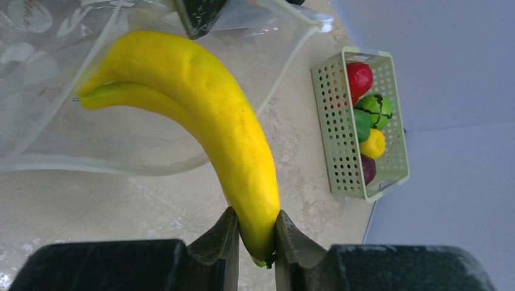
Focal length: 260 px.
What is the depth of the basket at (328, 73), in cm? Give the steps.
Actual span ≈ 29.2 cm
Opposite edges: (348, 47), (373, 200)
Span in pixels = √((373 - 348)² + (200 - 47)²) = 155 px
Depth = focal length · actual span / span in pixels = 260 · 29.2 / 155 = 49.0 cm
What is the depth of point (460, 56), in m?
0.581
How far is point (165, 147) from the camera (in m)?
0.339
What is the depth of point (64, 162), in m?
0.269
